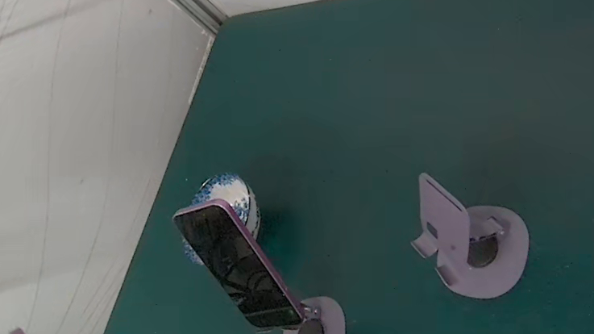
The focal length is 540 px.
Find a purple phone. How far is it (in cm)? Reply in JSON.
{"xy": [243, 269], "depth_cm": 50.5}
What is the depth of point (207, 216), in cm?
47.6
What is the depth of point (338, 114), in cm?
69.0
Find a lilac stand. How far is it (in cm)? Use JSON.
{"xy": [452, 225], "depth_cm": 44.6}
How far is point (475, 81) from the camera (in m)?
0.58
